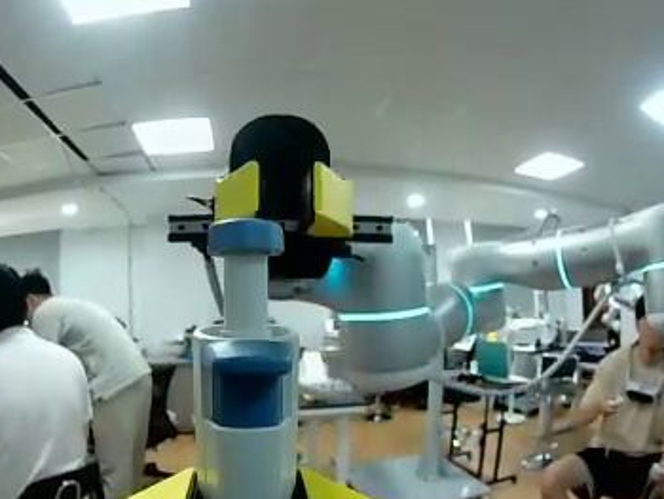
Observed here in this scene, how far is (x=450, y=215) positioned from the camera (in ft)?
19.118

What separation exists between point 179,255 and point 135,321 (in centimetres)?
106.9

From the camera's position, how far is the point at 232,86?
246.1 centimetres

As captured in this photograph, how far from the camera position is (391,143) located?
3.615 meters

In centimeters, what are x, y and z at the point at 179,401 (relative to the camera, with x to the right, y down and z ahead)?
(-143.8, 144.5, 345.4)

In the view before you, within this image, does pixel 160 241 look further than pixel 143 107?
Yes

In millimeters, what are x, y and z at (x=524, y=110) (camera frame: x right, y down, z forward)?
(1573, -1141, 2842)

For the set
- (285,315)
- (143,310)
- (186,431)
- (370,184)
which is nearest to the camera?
(186,431)

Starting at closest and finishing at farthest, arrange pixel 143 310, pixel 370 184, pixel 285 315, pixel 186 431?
pixel 186 431
pixel 370 184
pixel 143 310
pixel 285 315

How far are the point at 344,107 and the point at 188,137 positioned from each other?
1.234m

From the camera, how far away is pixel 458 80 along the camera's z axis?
98.75 inches

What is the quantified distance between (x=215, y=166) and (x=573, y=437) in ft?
14.167

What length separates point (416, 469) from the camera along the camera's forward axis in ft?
7.934

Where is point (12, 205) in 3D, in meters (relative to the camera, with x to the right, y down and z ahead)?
(-3.373, -0.642, 3.357)

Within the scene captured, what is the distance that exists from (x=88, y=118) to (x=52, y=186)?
4.514 ft

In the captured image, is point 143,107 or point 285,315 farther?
point 285,315

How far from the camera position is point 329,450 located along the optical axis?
3063 millimetres

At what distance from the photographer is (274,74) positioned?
93.82 inches

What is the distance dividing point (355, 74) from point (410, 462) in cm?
264.6

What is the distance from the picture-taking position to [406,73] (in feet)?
8.022

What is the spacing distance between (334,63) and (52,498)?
2.565 m

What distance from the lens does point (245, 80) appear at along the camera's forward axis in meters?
2.414
